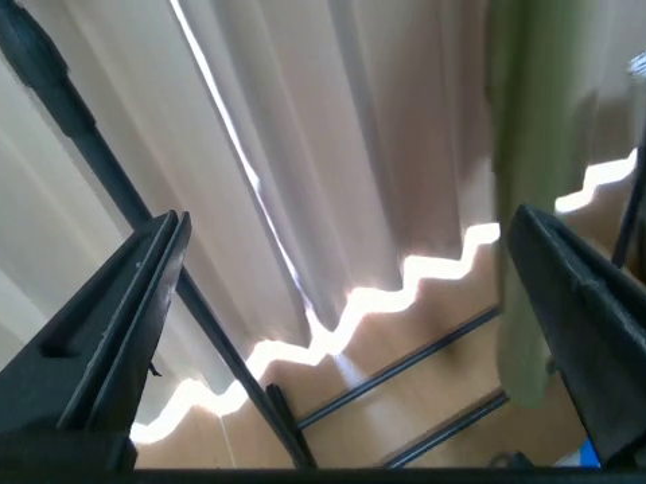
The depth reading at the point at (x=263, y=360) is 0.863 metres.
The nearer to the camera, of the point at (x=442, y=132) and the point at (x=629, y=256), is the point at (x=442, y=132).
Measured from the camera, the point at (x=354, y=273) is 0.841 metres away.
